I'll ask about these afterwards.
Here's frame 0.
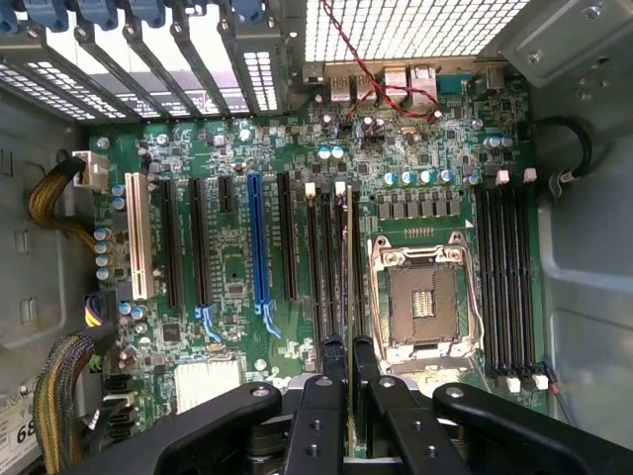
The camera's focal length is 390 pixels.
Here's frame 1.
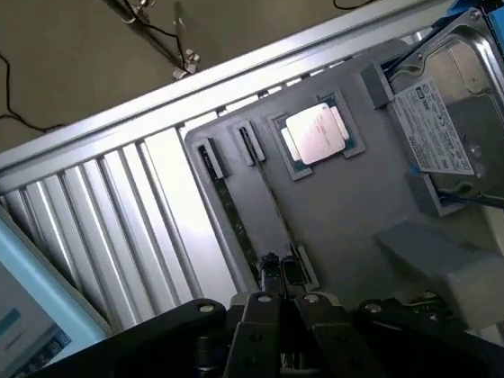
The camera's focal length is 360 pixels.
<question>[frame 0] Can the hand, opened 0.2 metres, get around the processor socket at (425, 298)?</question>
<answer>Yes</answer>
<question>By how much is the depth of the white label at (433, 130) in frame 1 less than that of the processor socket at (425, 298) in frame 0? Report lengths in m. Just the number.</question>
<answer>0.059</answer>
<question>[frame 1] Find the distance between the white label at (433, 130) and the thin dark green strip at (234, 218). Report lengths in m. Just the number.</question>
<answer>0.160</answer>
